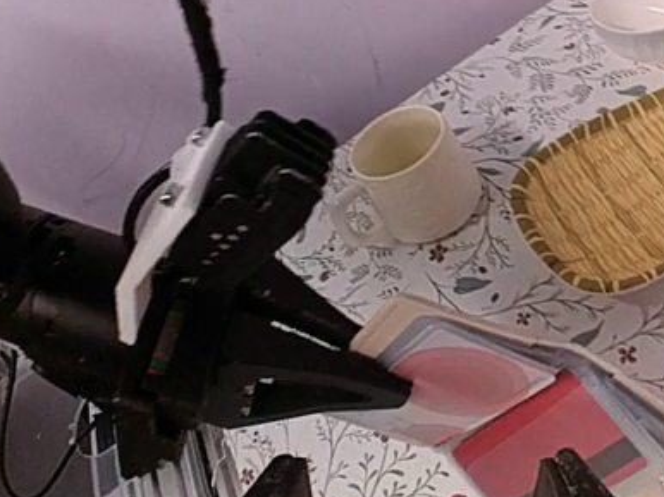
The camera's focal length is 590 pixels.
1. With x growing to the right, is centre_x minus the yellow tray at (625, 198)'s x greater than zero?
no
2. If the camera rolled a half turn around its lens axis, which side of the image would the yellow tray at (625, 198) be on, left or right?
left
